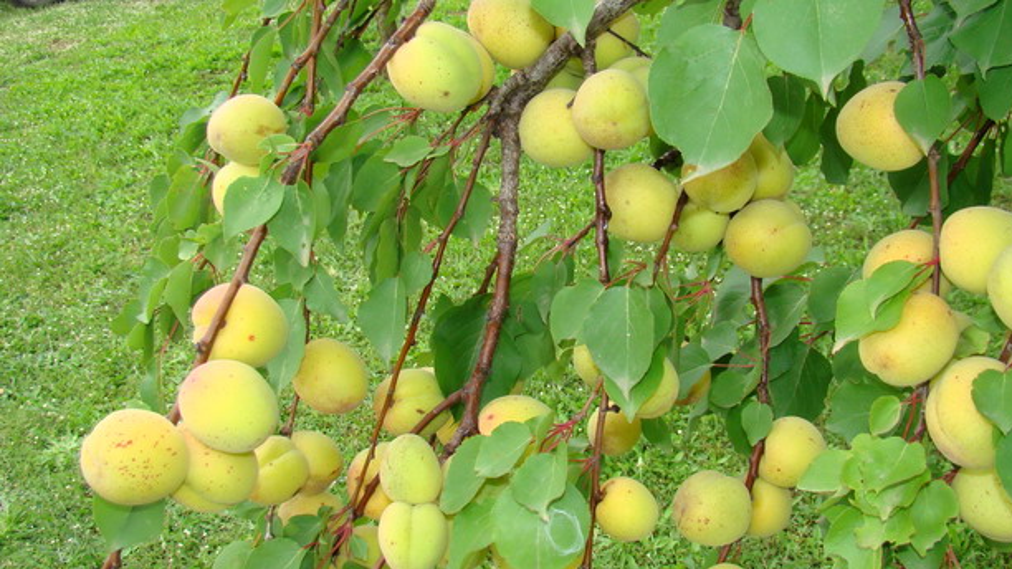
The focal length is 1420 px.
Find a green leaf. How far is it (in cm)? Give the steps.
Location: (710, 95)
Endpoints: (708, 172), (710, 25)
Size in the image = sqrt((710 - 708)^2 + (172 - 25)^2) = 147 px
Physical size: about 5.9 cm
Depth = focal length * physical size / size in the image = 1420 * 5.9 / 147 = 57.0 cm
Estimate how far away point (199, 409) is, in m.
0.643
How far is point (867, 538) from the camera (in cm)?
63.6
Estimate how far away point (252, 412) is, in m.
0.651
